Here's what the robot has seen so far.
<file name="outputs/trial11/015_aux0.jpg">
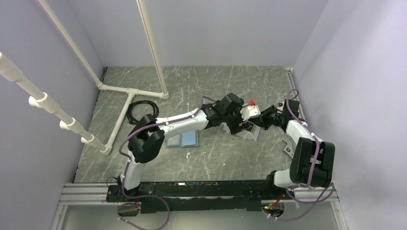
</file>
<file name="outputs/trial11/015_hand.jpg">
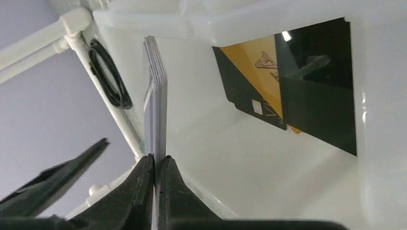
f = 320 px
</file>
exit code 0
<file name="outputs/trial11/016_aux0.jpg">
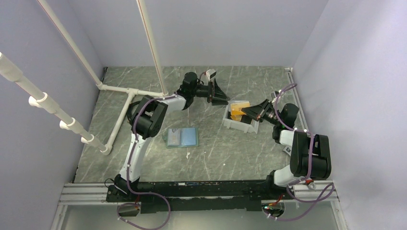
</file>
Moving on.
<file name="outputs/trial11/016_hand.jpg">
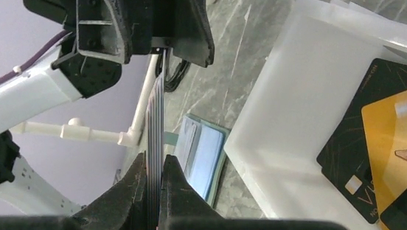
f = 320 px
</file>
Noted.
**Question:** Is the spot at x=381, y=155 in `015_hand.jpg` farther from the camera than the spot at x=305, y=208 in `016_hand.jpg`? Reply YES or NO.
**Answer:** NO

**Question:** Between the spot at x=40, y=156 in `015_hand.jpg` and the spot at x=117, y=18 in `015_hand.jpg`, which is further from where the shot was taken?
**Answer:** The spot at x=40, y=156 in `015_hand.jpg`

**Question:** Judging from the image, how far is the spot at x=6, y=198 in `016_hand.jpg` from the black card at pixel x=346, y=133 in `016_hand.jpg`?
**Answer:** 48.5 centimeters

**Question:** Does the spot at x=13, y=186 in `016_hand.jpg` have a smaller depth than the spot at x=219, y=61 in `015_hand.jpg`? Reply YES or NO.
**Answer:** NO

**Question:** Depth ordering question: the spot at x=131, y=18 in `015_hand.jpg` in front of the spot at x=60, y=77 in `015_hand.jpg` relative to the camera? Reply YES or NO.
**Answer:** YES

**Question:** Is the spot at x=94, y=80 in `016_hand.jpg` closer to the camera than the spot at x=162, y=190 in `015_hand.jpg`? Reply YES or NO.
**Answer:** NO

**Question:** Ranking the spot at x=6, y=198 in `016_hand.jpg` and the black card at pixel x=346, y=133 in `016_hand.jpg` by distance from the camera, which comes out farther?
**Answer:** The spot at x=6, y=198 in `016_hand.jpg`

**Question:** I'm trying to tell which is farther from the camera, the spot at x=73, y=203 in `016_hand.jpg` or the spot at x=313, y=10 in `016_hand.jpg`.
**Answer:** The spot at x=73, y=203 in `016_hand.jpg`

